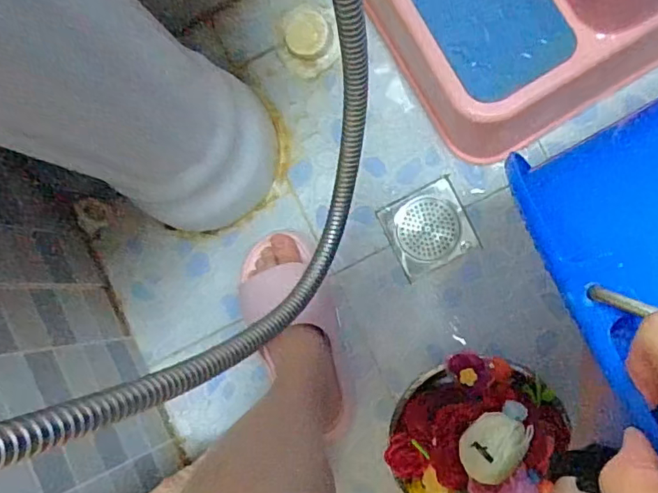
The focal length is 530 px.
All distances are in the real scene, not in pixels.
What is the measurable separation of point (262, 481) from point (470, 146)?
45.9 cm

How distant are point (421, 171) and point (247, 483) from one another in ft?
1.420

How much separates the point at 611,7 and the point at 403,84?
0.241m

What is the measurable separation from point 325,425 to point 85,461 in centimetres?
25.5

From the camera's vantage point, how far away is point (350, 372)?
64.8 cm

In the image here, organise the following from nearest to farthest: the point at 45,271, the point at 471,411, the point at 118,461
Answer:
the point at 471,411, the point at 118,461, the point at 45,271

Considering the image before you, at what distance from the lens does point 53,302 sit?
62.5cm

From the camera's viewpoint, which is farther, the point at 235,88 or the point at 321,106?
the point at 321,106

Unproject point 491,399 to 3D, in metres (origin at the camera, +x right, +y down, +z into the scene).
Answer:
(0.166, 0.157, 0.514)

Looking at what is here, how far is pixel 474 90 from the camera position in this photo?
52.5 centimetres

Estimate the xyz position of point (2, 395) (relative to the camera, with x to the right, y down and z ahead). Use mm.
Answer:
(-308, 143, 528)

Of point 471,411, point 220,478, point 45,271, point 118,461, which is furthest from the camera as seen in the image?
point 45,271

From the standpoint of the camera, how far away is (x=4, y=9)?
1.268ft

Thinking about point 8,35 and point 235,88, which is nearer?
point 8,35

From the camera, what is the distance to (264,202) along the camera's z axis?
71.6 cm

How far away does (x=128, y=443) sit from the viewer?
61.9cm

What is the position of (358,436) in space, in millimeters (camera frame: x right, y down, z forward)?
(37, 236, 639)

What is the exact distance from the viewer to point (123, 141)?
1.667 feet

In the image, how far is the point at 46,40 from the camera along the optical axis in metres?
0.415

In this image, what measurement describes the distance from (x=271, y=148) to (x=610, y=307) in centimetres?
55.4

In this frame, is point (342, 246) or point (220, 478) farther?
point (342, 246)

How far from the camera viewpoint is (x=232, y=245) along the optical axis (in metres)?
0.713

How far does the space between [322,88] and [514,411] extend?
1.513 ft
